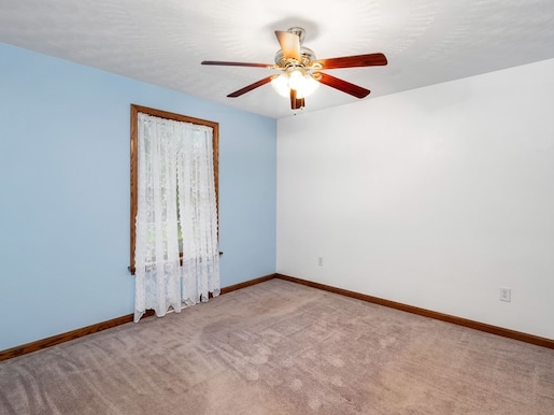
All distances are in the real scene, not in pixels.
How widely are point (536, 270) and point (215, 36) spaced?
10.7 feet

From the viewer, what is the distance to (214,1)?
6.11ft

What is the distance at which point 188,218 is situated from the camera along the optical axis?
145 inches

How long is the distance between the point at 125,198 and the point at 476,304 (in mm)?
3625

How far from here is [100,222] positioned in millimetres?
3099

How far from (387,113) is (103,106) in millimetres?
2964

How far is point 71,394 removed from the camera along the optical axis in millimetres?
2180

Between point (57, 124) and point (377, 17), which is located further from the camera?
point (57, 124)

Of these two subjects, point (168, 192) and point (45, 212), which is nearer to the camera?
point (45, 212)

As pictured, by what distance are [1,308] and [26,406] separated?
0.91 m

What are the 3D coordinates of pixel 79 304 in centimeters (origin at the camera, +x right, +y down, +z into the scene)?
(-179, 88, 299)

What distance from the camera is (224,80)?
316 cm

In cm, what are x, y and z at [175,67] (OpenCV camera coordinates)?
(-91, -128, 288)

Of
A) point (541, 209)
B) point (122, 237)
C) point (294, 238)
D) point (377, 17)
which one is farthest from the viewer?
point (294, 238)

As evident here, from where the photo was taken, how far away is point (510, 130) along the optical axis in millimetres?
2687

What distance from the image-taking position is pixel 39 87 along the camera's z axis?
2705mm

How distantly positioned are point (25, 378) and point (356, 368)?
7.79 ft

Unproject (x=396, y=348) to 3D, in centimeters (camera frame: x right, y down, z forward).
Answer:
(102, 120, 261)

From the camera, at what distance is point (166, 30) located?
2.23 meters

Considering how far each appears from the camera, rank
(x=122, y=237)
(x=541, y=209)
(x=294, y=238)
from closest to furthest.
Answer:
(x=541, y=209)
(x=122, y=237)
(x=294, y=238)

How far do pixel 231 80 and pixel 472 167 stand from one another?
2535 mm

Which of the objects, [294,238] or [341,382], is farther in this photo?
[294,238]

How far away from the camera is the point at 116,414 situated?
6.46 feet
